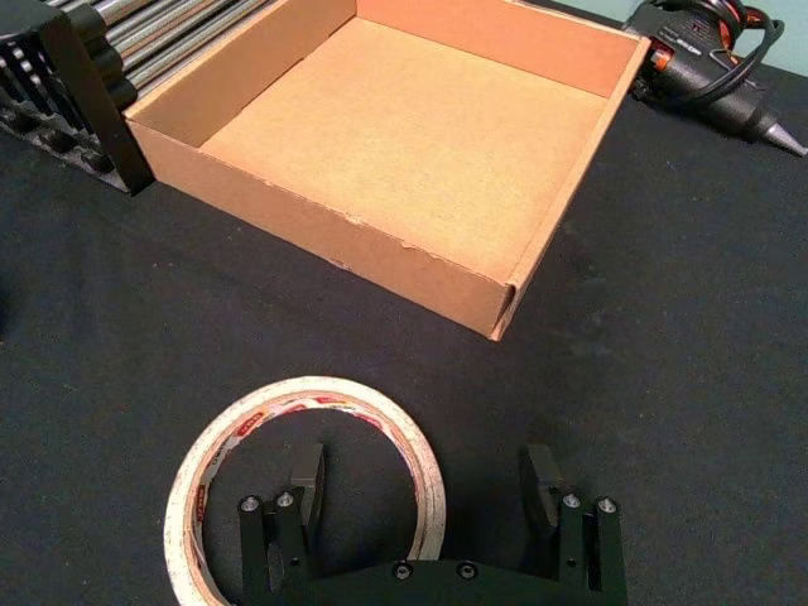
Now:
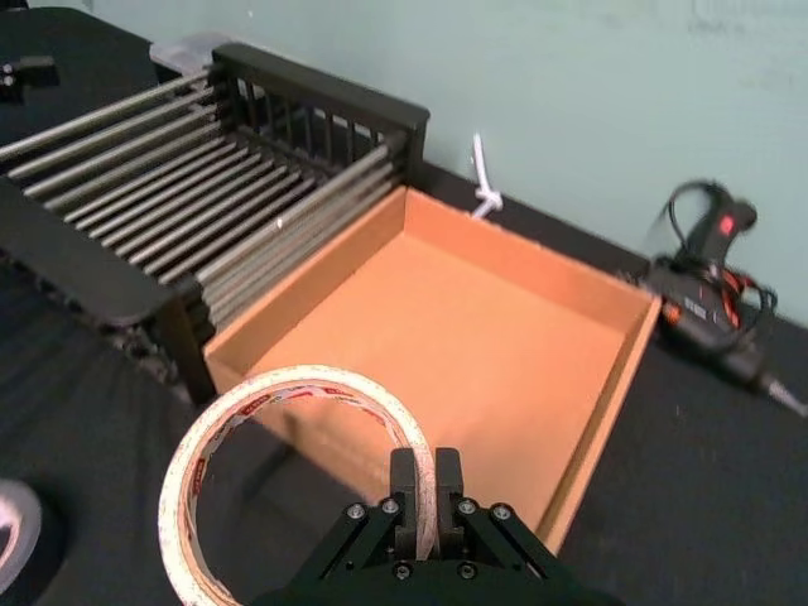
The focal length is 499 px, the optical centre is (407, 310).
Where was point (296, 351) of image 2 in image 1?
[242, 135]
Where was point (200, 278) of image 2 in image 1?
[101, 10]
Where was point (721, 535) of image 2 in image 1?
[713, 267]
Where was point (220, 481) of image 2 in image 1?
[168, 258]
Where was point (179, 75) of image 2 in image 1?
out of view
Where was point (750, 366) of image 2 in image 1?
[748, 106]
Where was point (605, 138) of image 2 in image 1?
out of view
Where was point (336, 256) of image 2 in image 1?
[276, 27]
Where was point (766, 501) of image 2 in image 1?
[762, 235]
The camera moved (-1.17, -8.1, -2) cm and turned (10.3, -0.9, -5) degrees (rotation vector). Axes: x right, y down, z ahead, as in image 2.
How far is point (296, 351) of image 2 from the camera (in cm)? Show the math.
Same point in image 1: (242, 135)
Lens distortion: small
With the camera's turn undone = (242, 135) rotated by (-10.3, 0.9, 5) degrees = (269, 219)
Shift in y = 219 − 351 = -132 px
Pixels from centre = 219 − 310 = -91 px
Depth = (focal length × move down − pixels from centre × move ahead) ÷ shift = (499 × (-8.1) − (-91) × (-2)) ÷ (-132) = (-4041.9 − 182) ÷ (-132) = -4223.9 ÷ (-132) = 32.0 cm
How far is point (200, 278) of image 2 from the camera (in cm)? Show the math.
Same point in image 1: (101, 10)
Lens distortion: small
With the camera's turn undone = (101, 10) rotated by (-10.3, 0.9, 5) degrees = (159, 101)
Shift in y = 101 − 278 = -177 px
Pixels from centre = 101 − 310 = -209 px
Depth = (focal length × move down − pixels from centre × move ahead) ÷ shift = (499 × (-8.1) − (-209) × (-2)) ÷ (-177) = (-4041.9 − 418) ÷ (-177) = -4459.9 ÷ (-177) = 25.2 cm
